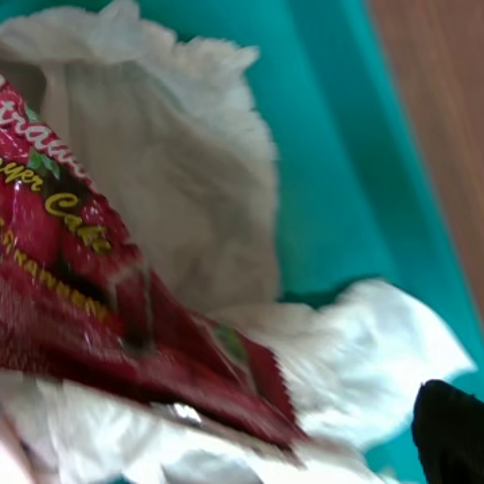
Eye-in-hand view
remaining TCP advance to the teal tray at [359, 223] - 0.066 meters
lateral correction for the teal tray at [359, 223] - Right
